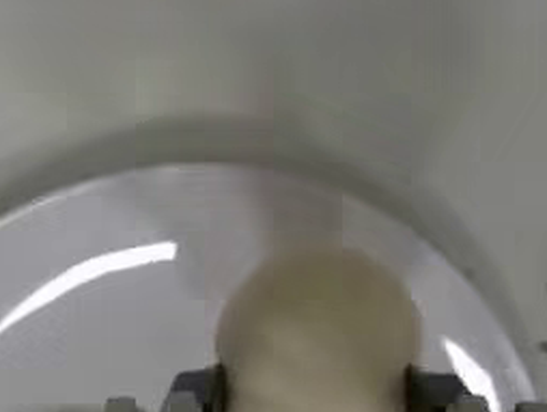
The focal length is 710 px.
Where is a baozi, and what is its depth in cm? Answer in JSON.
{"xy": [317, 348], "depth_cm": 21.9}
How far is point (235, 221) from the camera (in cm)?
31.3
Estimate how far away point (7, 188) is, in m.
0.31
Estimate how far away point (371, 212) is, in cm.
33.1
